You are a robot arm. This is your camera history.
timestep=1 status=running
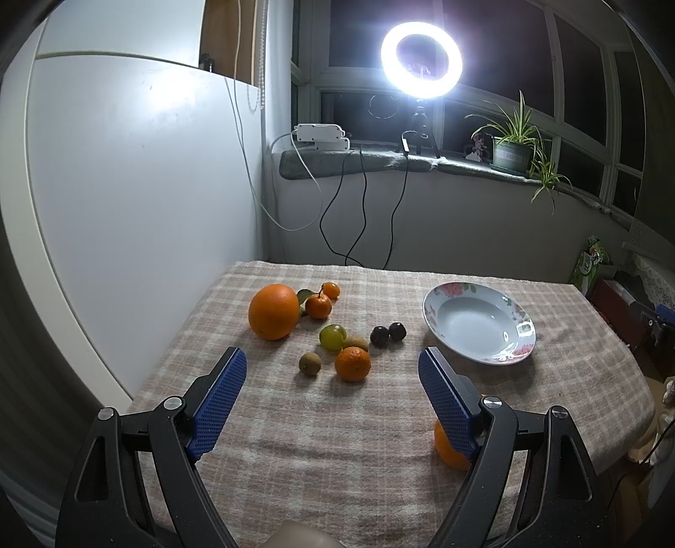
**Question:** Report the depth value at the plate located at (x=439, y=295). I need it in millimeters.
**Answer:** The image puts the plate located at (x=439, y=295) at a depth of 373 mm.

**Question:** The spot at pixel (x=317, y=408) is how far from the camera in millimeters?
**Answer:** Seen from the camera, the spot at pixel (x=317, y=408) lies at a depth of 245 mm.

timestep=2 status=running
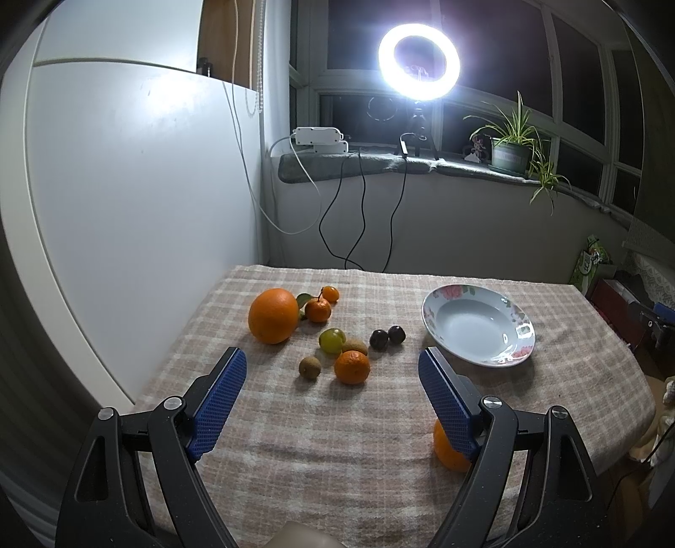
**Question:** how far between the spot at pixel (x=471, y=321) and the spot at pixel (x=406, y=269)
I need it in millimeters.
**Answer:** Measured in 3D, the distance from the spot at pixel (x=471, y=321) to the spot at pixel (x=406, y=269) is 447 mm.

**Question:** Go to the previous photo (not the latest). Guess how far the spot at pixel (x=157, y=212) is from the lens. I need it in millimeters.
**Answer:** The depth of the spot at pixel (x=157, y=212) is 290 mm.

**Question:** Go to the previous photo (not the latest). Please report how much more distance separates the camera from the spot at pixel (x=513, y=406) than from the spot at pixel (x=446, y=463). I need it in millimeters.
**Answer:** Behind the spot at pixel (x=446, y=463), at a greater camera distance, sits the spot at pixel (x=513, y=406), by 44 mm.

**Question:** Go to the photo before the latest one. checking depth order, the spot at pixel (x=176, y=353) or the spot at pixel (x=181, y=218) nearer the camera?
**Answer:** The nearer to the camera, of the spot at pixel (x=176, y=353) and the spot at pixel (x=181, y=218), is the spot at pixel (x=176, y=353).

